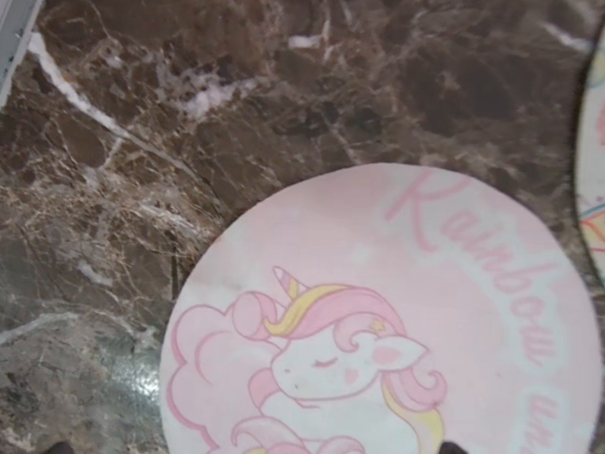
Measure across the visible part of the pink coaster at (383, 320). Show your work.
Physical span ≈ 17.8 cm
Edge pixels: (160, 372), (600, 372)
Apparent span = 600 - 160 = 440 px
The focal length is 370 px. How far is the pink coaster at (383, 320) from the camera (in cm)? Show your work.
Distance from the camera = focal length × physical span / apparent span = 370 × 17.8 / 440 = 15.0 cm
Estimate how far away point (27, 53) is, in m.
0.134
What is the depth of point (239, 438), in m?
0.157
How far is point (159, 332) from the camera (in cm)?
15.2
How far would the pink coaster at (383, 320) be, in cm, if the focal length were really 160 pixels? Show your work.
Distance from the camera = focal length × physical span / apparent span = 160 × 17.8 / 440 = 6.5 cm
